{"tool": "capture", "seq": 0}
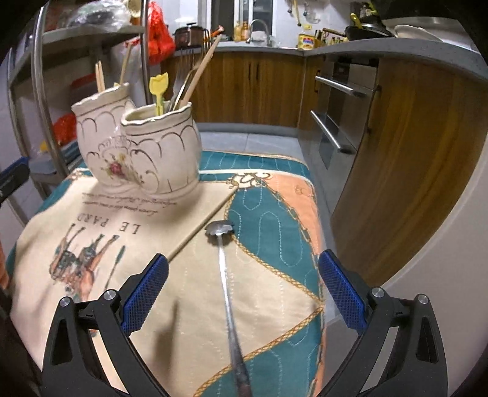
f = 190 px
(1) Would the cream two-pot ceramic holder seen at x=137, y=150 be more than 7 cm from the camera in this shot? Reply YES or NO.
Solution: YES.
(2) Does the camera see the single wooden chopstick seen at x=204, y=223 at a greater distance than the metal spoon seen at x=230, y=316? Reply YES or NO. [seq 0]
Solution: YES.
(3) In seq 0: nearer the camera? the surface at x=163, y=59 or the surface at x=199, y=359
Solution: The surface at x=199, y=359.
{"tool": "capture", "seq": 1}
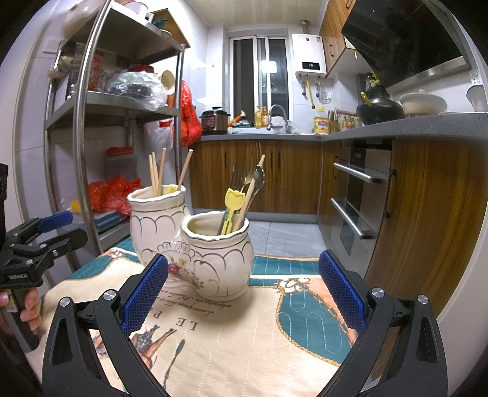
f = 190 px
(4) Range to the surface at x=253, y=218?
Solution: 170.8 cm.
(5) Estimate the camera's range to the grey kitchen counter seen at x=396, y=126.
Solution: 34.5 cm.
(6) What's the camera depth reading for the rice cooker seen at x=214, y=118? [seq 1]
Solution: 161.5 cm.
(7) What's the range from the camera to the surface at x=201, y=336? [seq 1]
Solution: 16.2 cm.
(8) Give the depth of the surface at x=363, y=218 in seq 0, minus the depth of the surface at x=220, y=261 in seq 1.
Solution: 26.4 cm.
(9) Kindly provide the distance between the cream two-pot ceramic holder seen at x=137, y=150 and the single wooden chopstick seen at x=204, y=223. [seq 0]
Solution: 9.9 cm.
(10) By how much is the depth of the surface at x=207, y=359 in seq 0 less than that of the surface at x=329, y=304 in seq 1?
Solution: 10.7 cm.
